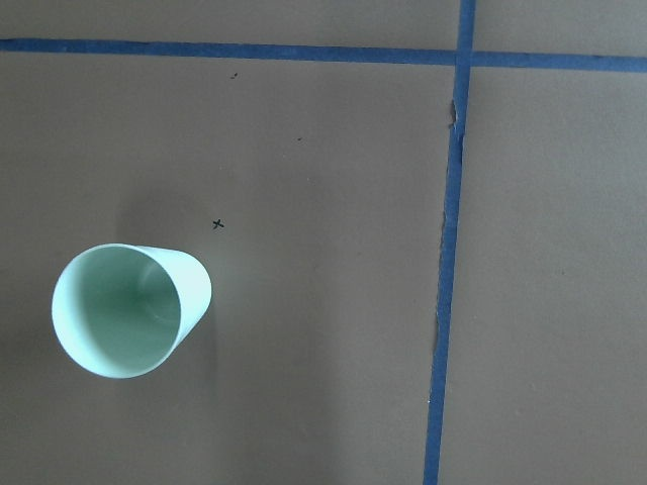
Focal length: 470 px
camera depth of the green cup = 328mm
depth to point (424, 369) = 330mm
